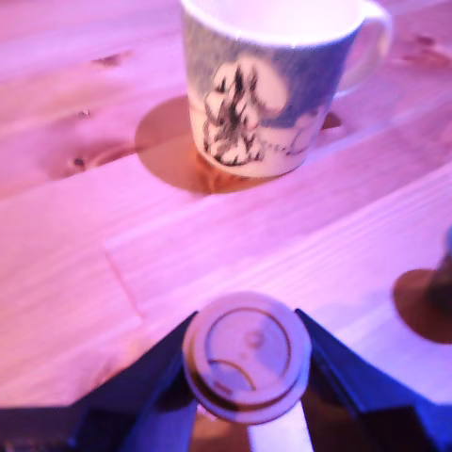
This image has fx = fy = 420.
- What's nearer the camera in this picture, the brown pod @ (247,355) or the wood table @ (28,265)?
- the brown pod
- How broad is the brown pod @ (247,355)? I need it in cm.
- 2.9 centimetres
